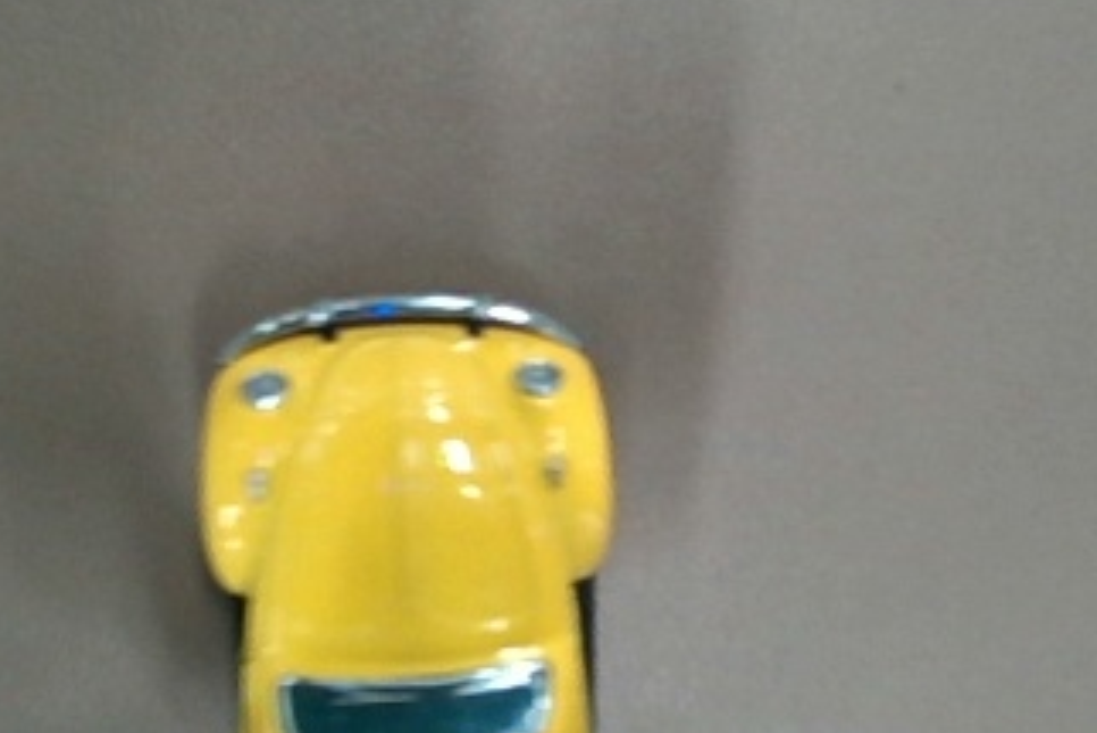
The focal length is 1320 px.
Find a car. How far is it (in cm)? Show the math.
Pixel: (410, 496)
Edge pixels: (240, 717), (591, 709)
Apparent size = sqrt((591 - 240)**2 + (717 - 709)**2) = 351 px
Real size ~ 3.8 cm
Depth = focal length * real size / apparent size = 1320 * 3.8 / 351 = 14.3 cm
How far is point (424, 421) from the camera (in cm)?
14.2
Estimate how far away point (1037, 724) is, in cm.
18.5
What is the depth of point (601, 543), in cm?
15.4
